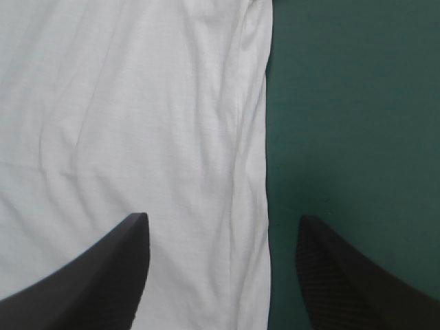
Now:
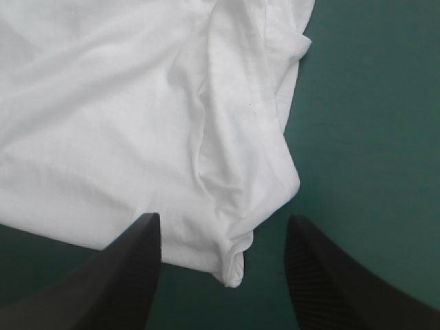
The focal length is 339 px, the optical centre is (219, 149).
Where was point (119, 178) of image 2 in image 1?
[117, 159]
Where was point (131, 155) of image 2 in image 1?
[125, 137]
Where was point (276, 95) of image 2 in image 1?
[249, 59]
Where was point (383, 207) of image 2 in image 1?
[366, 145]
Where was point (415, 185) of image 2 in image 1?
[392, 119]
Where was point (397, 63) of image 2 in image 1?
[358, 9]
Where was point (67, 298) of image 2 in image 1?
on the gripper
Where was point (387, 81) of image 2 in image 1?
[351, 27]
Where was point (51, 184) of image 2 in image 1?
[56, 175]
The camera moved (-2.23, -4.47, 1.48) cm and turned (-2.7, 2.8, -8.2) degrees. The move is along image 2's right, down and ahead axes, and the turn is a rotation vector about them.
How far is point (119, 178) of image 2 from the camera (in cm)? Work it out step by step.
Same point in image 1: (117, 159)
Lens distortion: small
With the camera's turn undone = (117, 159) rotated by (2.7, -2.8, 8.2) degrees = (99, 127)
Parallax in y = 127 - 178 = -51 px
Pixels from centre = 127 - 149 = -22 px
Depth = (focal length · move down - pixels from centre · move ahead) / parallax = (339 · (-4.47) - (-22) · 1.48) / (-51) = (-1515.33 - (-32.56)) / (-51) = -1482.77 / (-51) = 29.1 cm
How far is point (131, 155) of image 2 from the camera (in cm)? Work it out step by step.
Same point in image 1: (125, 137)
Lens distortion: small
With the camera's turn undone = (125, 137) rotated by (2.7, -2.8, 8.2) degrees = (110, 106)
Parallax in y = 106 - 155 = -49 px
Pixels from centre = 106 - 149 = -43 px
Depth = (focal length · move down - pixels from centre · move ahead) / parallax = (339 · (-4.47) - (-43) · 1.48) / (-49) = (-1515.33 - (-63.64)) / (-49) = -1451.69 / (-49) = 29.6 cm
